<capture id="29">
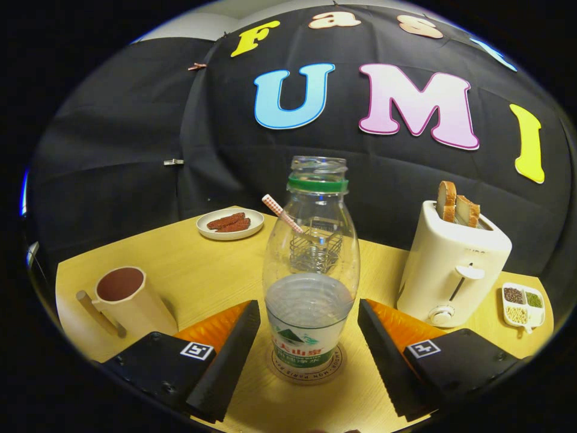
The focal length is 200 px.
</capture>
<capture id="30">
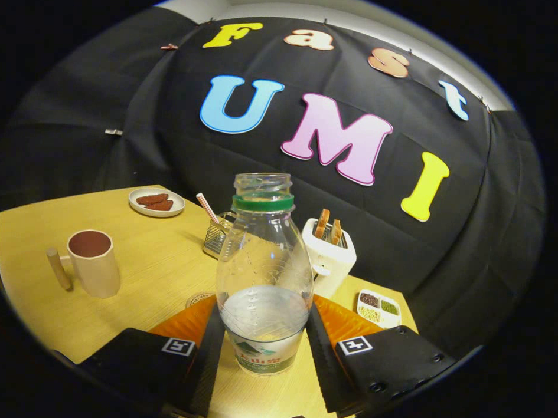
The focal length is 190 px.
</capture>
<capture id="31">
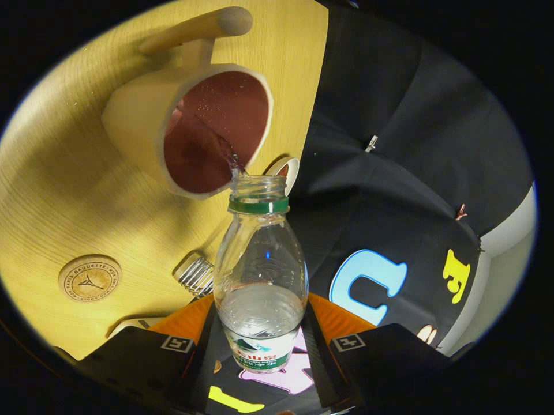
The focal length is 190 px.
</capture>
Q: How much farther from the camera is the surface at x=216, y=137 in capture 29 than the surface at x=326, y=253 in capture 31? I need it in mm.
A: 211 mm
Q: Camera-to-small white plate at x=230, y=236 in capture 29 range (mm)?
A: about 499 mm
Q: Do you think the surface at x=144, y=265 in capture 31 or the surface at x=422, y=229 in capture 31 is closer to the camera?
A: the surface at x=144, y=265 in capture 31
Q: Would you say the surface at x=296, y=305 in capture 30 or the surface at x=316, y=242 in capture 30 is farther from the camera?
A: the surface at x=316, y=242 in capture 30
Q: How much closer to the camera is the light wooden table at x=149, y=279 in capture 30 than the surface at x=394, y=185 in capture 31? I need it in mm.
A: 534 mm
